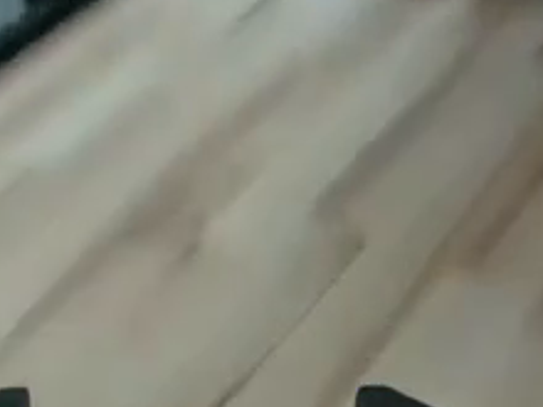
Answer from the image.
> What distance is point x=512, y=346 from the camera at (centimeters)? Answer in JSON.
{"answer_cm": 38.7}
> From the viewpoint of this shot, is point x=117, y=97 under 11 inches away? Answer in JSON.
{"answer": false}
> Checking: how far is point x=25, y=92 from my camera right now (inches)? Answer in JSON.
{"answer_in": 24.1}
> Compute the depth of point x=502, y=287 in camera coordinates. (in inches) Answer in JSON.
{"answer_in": 16.4}
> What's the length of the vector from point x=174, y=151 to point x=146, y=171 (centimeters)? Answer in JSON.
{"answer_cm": 2.5}
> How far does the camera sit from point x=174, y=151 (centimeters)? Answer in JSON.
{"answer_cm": 53.1}
